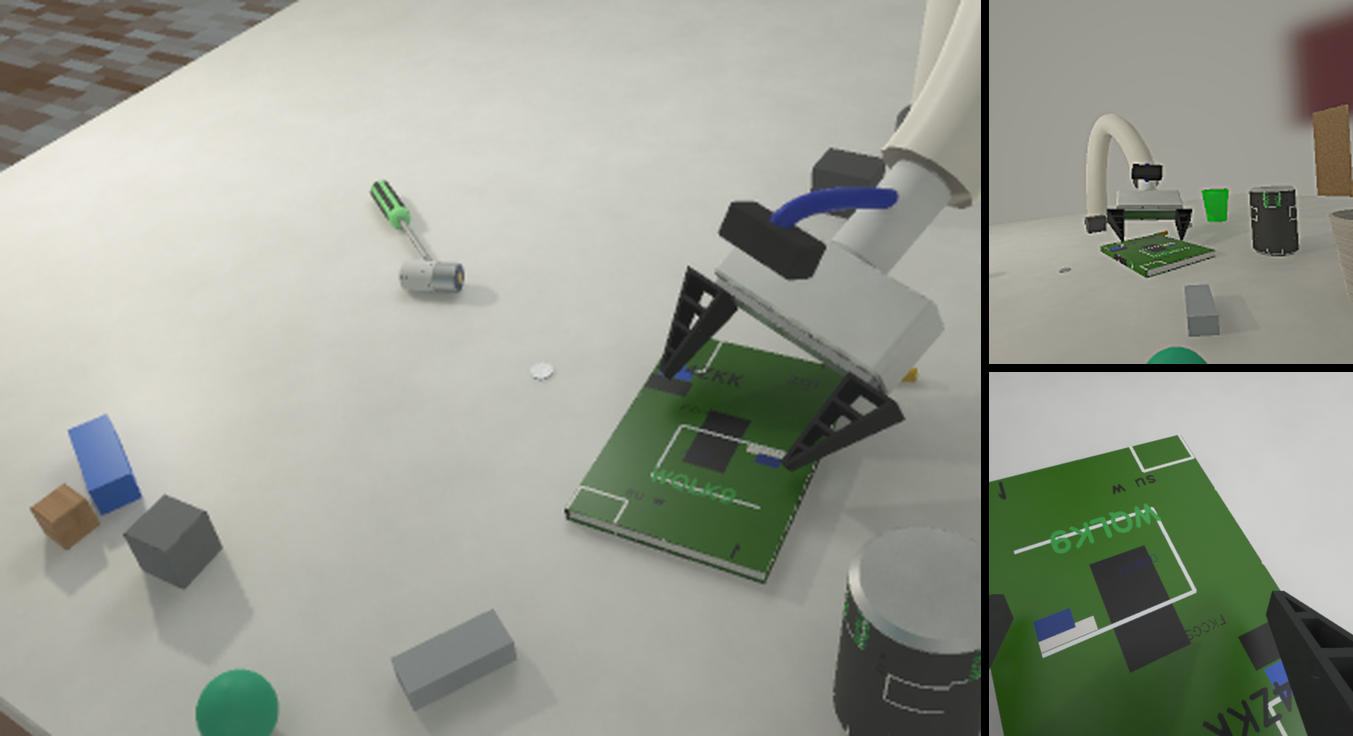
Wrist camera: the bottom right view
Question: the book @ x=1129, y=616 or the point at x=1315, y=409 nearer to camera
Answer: The book @ x=1129, y=616

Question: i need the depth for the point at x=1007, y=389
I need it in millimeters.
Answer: About 203 mm

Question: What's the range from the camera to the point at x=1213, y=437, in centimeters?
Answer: About 20.4 cm

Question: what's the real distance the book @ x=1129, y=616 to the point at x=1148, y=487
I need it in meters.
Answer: About 0.075 m

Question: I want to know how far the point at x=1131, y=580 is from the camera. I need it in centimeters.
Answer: About 13.6 cm

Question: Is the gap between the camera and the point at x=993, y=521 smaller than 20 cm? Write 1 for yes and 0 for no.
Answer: 1

